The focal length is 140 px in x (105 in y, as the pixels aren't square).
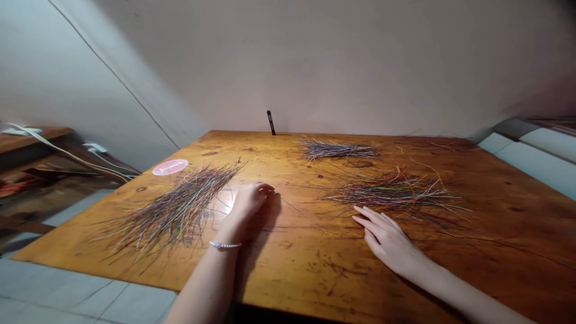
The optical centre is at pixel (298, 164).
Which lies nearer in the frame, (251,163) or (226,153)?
(251,163)

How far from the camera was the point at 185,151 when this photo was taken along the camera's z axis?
584 mm

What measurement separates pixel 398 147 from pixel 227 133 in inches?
30.17

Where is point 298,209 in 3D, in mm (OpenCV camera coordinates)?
(0, 144, 340)

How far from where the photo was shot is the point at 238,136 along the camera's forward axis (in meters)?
0.677

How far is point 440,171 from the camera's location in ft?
1.448

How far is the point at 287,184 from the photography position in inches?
16.11

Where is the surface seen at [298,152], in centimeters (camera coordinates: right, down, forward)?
(-0.2, -6.0, 55.0)

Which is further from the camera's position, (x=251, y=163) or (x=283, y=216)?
(x=251, y=163)

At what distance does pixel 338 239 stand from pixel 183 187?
43.4 centimetres

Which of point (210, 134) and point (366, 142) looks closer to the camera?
point (366, 142)

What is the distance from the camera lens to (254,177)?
439mm

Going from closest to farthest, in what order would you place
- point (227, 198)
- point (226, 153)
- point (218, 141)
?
1. point (227, 198)
2. point (226, 153)
3. point (218, 141)

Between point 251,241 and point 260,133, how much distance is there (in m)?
0.579

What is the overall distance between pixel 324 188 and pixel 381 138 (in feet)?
1.443

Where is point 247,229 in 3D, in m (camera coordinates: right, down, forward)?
(-0.108, 0.184, 0.301)

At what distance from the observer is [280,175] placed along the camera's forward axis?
443 mm

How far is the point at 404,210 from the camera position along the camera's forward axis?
32.5cm

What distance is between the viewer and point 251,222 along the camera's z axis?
0.316 meters

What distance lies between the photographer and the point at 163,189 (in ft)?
1.323

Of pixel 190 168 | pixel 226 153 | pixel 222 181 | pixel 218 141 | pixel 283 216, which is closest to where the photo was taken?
pixel 283 216

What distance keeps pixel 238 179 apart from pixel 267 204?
0.491 feet

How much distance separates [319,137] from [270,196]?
0.423 m
